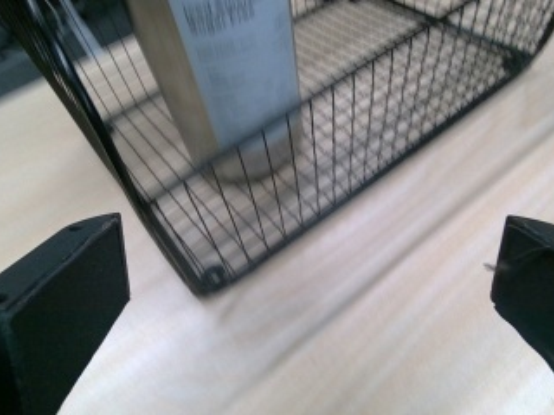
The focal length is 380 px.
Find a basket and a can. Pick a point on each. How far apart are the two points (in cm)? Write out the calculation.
Basket: pixel (205, 260), depth ≈ 23.7 cm
Can: pixel (239, 78), depth ≈ 19.2 cm
Gap in the image plane ≈ 10.3 cm
Depth gap = 23.7 − 19.2 = 4.5 cm
Straight-line distance = √(gap in the image plane² + depth gap²) = √(10.3² + 4.5²) = 11.2 cm
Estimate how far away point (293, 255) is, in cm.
23.3
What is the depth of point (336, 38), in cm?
36.6
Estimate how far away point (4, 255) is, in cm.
26.1
